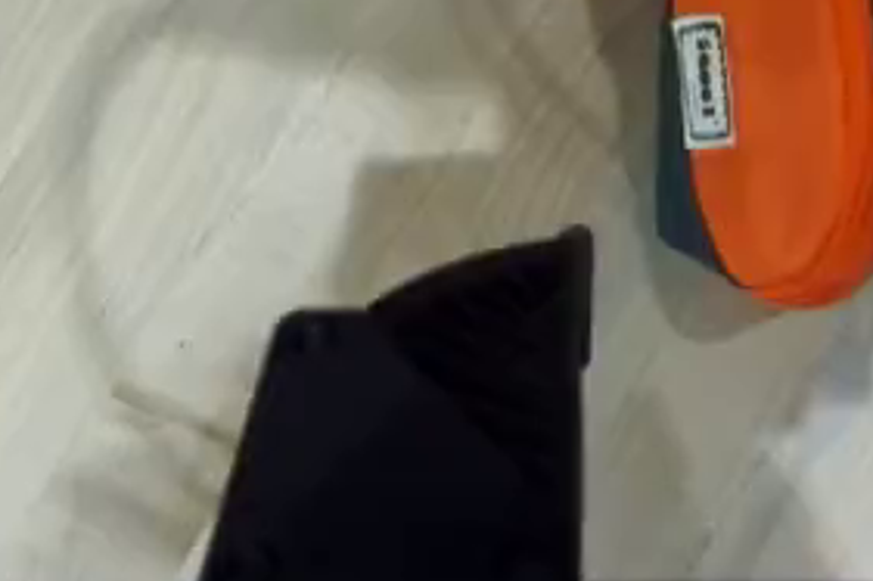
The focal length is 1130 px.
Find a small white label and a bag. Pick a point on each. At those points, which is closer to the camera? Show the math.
Small white label: at (703, 29), depth ~ 32.3 cm
Bag: at (827, 20), depth ~ 28.2 cm
Compare the depths: 28.2 < 32.3
Closer: bag
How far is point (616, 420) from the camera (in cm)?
36.4
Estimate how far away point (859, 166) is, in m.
0.282
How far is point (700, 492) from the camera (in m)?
0.370
